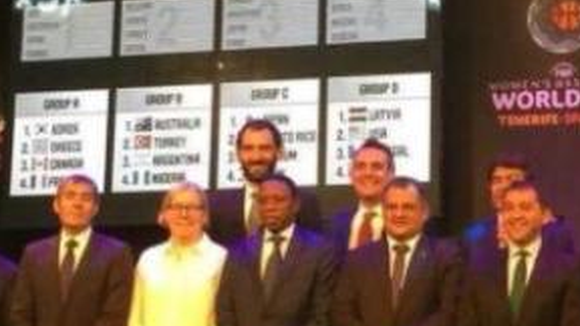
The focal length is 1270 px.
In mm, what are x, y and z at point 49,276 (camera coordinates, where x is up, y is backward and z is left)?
(-467, -5279, 978)

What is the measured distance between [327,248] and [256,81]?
5.67 feet

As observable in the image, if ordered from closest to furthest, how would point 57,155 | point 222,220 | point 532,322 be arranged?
1. point 532,322
2. point 222,220
3. point 57,155

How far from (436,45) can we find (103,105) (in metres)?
1.79

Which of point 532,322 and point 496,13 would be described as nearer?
point 532,322

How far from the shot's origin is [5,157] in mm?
6893

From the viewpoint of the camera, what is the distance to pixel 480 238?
5.14 metres

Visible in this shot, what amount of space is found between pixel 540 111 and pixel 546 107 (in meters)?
0.04

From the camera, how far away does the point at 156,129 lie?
21.9ft

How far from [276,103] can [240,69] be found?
269mm

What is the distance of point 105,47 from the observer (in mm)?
6837

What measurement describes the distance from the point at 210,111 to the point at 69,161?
81cm

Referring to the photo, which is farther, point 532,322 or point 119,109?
point 119,109

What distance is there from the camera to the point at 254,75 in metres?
6.58

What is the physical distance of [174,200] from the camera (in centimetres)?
518

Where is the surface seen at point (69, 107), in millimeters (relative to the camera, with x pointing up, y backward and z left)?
(289, -6849, 1156)

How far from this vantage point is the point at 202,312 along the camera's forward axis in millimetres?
5062

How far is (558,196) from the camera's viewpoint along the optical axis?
622 centimetres

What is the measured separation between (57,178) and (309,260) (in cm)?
221

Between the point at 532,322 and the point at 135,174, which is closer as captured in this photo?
the point at 532,322

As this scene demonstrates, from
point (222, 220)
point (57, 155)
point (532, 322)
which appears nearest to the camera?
point (532, 322)

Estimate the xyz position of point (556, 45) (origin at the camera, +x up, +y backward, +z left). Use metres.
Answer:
(0.60, -6.31, -1.34)

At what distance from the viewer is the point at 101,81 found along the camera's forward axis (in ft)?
22.4
